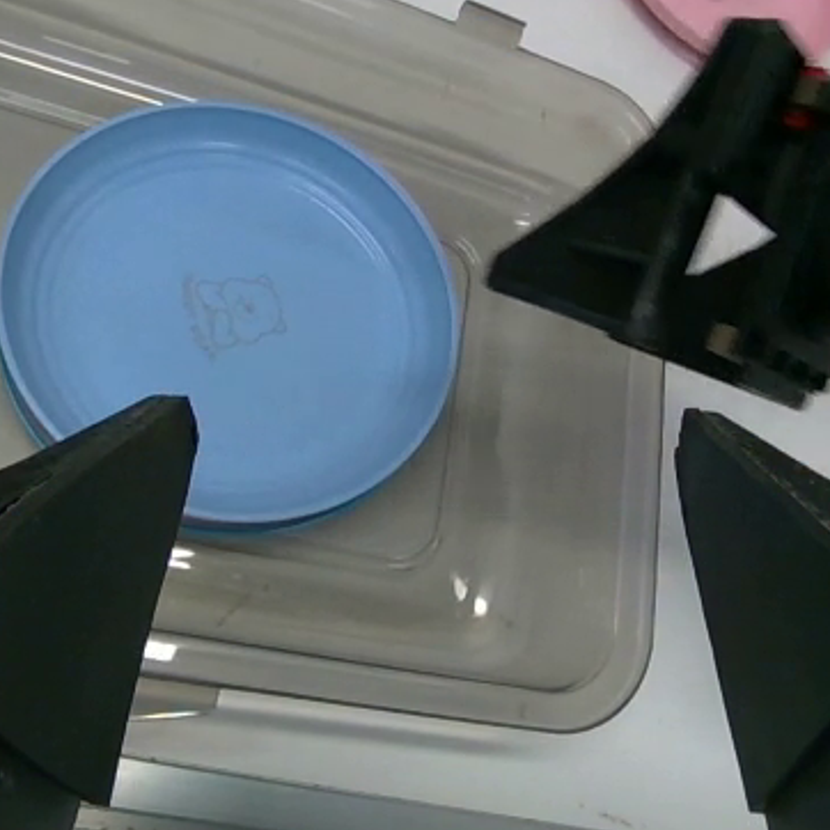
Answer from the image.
Prompt: In which direction and by how much should the end effector translate sideways to align with the blue plate at x=218, y=255? Reply in plain English.
Response: The side-to-side move that centers the gripper on the blue plate at x=218, y=255 is 10.8 cm left.

Prompt: Looking down the gripper's axis, how far ahead of the tips is the blue plate at x=218, y=255? Reply in plain English.
Response: The approach-axis offset between the TCP and the blue plate at x=218, y=255 is 20.2 cm.

